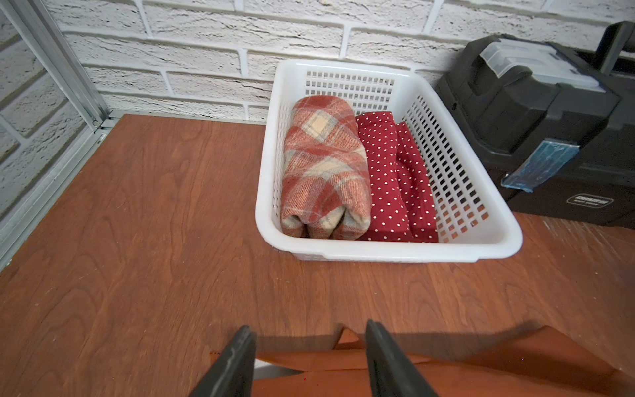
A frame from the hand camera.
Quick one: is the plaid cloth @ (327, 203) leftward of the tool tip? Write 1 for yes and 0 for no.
0
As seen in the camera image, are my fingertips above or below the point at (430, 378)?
above
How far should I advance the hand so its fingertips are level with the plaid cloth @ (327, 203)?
14.7 cm
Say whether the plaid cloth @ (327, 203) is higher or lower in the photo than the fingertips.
higher
